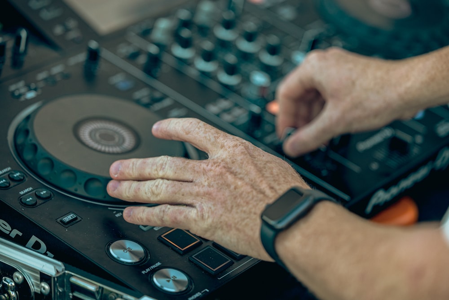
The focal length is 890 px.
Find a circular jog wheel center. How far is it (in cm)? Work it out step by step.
Location: (87, 141)
Edges: (15, 148), (181, 142)
Size in pixels = √((181 - 15)² + (148 - 142)²) = 166 px
Real size ≈ 16.6 cm
Distance = focal length · real size / size in pixels = 890 · 16.6 / 166 = 89.0 cm
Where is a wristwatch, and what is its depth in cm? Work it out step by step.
Location: (287, 215)
Edges: (262, 244), (310, 189)
Size in pixels = √((310 - 262)² + (244 - 189)²) = 73 px
Real size ≈ 6.3 cm
Distance = focal length · real size / size in pixels = 890 · 6.3 / 73 = 76.8 cm
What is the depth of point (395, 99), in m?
0.999
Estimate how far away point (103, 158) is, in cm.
87.4
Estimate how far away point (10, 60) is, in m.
1.006
